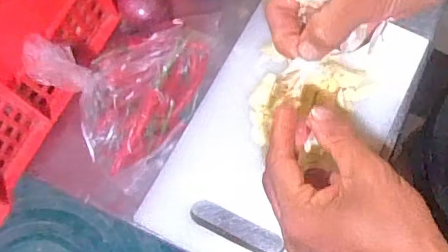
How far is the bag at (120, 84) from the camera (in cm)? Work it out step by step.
Edge pixels: (21, 57), (209, 57)
True span ≈ 14.5 cm
Apparent span = 209 − 21 = 188 px
Focal length ≈ 480 px
Depth = focal length × true span ÷ apparent span = 480 × 14.5 ÷ 188 = 37.0 cm
